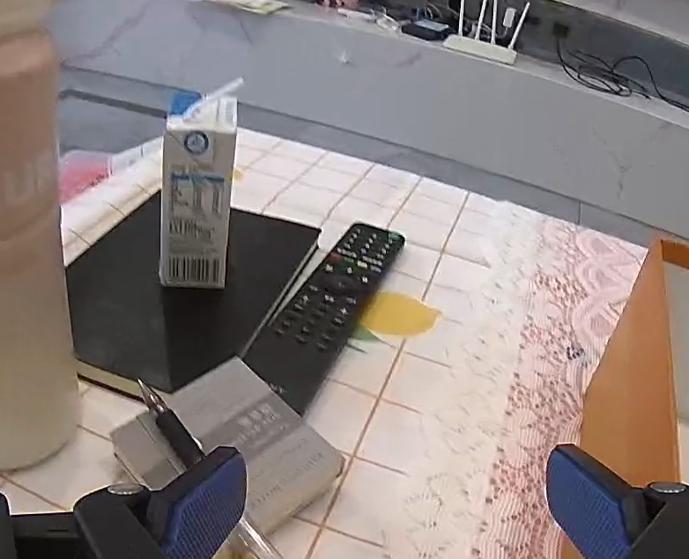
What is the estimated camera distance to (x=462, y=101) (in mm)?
1741

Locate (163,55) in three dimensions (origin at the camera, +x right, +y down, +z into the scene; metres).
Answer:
(-0.592, -0.721, 1.992)

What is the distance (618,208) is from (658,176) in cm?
14.9

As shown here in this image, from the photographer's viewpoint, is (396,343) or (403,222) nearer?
(396,343)

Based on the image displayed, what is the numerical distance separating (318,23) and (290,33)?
0.310ft

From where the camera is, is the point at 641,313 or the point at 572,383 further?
the point at 572,383

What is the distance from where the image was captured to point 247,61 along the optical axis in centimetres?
190.5

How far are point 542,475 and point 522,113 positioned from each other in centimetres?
151.5

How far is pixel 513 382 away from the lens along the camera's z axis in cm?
40.2

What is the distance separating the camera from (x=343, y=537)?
29.0cm

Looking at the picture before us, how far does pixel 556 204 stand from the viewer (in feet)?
5.602

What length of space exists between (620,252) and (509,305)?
0.178 m

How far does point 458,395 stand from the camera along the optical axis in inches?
15.17

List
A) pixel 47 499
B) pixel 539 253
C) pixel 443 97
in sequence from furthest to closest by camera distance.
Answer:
pixel 443 97 → pixel 539 253 → pixel 47 499

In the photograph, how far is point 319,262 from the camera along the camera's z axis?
481 millimetres

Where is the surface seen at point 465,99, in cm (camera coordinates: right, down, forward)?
(32.5, -49.6, 173.5)

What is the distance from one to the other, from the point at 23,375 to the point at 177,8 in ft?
6.238

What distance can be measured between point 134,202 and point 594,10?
65.56 inches

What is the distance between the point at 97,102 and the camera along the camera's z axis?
187.1 centimetres

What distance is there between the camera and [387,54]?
175.5cm

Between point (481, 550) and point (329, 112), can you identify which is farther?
point (329, 112)

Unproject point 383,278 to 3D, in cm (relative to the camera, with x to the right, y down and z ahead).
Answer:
(2.8, -0.1, 46.5)

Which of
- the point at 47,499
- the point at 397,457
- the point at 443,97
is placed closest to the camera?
the point at 47,499
